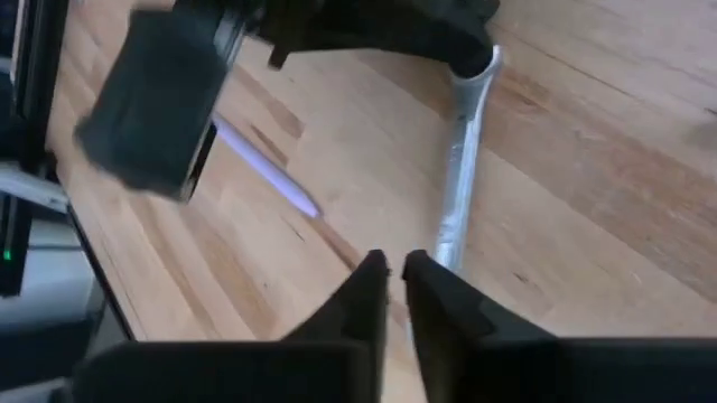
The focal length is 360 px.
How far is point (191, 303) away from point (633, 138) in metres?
0.29

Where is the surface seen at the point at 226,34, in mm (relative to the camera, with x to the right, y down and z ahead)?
(-35, -43, 92)

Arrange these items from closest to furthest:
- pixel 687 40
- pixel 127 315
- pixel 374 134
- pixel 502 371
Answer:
pixel 502 371 → pixel 687 40 → pixel 374 134 → pixel 127 315

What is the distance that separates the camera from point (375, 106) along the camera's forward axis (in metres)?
0.17

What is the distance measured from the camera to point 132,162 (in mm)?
86

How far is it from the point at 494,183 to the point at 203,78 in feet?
0.35

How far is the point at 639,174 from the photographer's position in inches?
4.51

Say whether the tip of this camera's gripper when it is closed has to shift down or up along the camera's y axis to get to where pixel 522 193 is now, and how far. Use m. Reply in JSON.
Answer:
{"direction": "up", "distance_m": 0.022}

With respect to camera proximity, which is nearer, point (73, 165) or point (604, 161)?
point (604, 161)

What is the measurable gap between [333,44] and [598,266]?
118 mm

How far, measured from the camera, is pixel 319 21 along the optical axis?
116 millimetres

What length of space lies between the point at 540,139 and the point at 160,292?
12.15 inches

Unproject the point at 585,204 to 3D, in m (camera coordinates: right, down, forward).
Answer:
(0.075, 0.001, 0.123)

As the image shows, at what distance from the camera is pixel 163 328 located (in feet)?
0.99

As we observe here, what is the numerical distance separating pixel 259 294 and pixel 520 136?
175mm

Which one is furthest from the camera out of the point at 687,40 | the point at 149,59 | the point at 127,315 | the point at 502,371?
the point at 127,315

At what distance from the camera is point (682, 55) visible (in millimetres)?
107

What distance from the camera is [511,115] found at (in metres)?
0.14

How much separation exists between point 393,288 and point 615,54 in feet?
0.41

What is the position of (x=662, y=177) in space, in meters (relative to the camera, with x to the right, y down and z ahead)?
(0.092, -0.008, 0.111)

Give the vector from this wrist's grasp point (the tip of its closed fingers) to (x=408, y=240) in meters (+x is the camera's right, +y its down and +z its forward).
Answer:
(0.009, -0.001, 0.055)

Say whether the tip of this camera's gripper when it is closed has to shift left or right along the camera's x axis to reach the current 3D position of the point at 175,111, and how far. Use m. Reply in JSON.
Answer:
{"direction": "left", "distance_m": 0.057}

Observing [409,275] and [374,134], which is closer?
[409,275]

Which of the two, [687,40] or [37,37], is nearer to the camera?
[687,40]

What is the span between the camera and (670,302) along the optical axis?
0.11 meters

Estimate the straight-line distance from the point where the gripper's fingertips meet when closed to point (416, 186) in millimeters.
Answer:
59

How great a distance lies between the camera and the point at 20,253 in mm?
536
